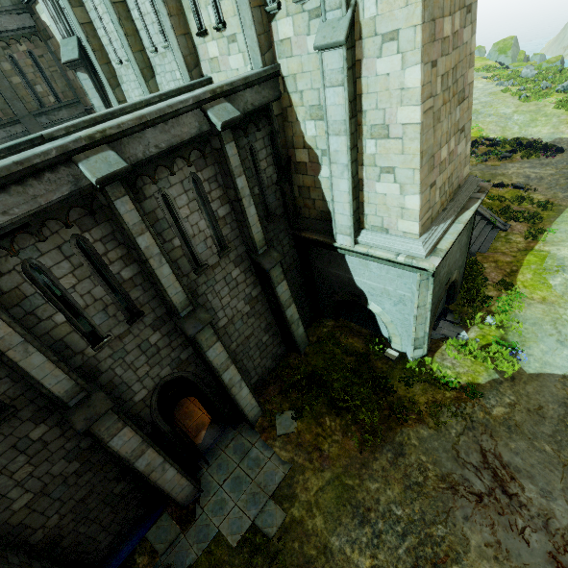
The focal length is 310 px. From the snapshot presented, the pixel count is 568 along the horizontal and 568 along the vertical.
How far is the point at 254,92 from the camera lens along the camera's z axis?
28.2 feet

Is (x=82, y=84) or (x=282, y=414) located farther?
(x=82, y=84)

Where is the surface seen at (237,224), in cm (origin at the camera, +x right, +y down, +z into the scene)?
(-147, -190, 978)

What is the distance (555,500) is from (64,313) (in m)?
13.3

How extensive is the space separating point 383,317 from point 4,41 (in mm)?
22547

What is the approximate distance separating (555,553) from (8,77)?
2829 cm

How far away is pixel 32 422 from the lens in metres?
7.01

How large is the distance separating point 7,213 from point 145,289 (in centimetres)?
327

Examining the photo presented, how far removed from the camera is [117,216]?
21.8ft

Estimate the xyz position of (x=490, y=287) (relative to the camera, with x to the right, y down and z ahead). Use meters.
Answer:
(9.23, 0.17, 13.75)

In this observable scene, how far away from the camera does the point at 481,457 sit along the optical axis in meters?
9.39

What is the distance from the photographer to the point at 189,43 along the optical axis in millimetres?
10437

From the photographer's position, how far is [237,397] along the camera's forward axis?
10654 millimetres

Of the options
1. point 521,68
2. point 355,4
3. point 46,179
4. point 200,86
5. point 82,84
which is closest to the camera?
point 46,179

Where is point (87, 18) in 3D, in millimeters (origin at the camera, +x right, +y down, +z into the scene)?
(-8522, -11531, 13262)

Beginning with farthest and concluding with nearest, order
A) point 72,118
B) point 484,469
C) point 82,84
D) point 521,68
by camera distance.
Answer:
point 521,68, point 72,118, point 82,84, point 484,469

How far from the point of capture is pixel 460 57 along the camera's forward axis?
8.09 metres

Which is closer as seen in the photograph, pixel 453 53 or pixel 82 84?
pixel 453 53

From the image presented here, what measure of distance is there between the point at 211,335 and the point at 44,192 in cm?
534

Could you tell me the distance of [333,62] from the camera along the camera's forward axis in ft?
24.0

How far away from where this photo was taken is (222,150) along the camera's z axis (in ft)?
28.3

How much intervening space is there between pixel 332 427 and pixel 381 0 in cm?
1183

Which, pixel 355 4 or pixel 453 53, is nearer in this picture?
pixel 355 4
